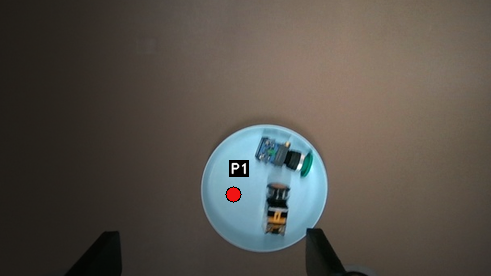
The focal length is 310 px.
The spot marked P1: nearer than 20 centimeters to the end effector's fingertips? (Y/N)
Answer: N.
